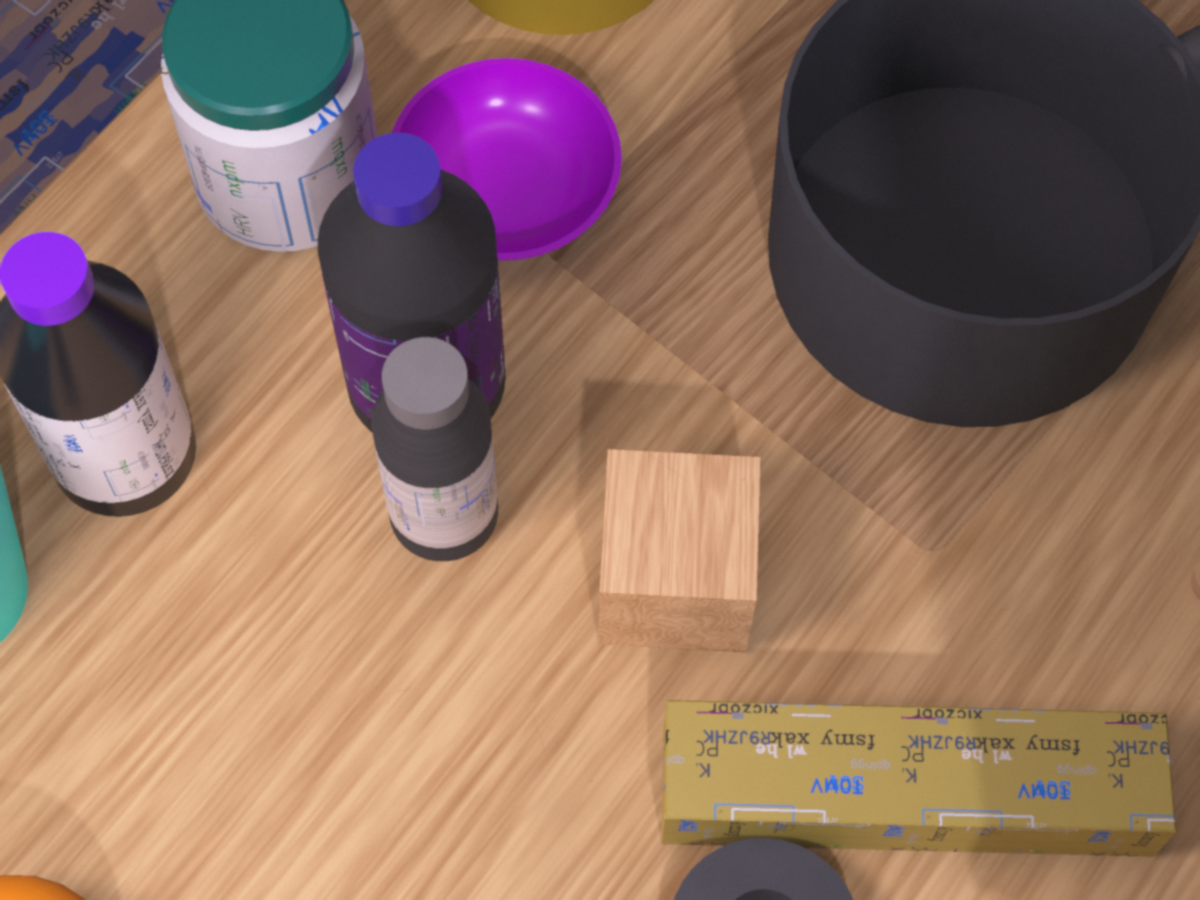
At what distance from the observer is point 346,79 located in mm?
887

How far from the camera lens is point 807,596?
2.957 ft

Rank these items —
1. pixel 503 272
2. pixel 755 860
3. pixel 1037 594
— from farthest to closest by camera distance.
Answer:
pixel 503 272 > pixel 1037 594 > pixel 755 860

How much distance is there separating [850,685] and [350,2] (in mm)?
381

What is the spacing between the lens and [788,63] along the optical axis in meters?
1.004

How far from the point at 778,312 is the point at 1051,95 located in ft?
0.509

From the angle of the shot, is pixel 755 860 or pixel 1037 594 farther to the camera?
pixel 1037 594

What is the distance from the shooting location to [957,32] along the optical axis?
95.8 cm

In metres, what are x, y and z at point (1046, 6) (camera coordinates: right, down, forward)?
(0.183, -0.182, 0.934)

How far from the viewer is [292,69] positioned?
34.40 inches

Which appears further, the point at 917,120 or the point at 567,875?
the point at 917,120

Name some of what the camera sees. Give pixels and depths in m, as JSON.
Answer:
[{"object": "pot", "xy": [983, 198], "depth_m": 0.972}, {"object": "bottle", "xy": [410, 268], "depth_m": 0.810}]

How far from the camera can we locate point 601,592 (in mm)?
840

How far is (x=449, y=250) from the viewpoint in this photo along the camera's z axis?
32.04 inches

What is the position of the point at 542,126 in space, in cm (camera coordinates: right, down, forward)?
(-2.5, -13.9, 98.3)

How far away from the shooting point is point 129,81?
6.345 feet

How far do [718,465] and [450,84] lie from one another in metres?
0.225

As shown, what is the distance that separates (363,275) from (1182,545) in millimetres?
346
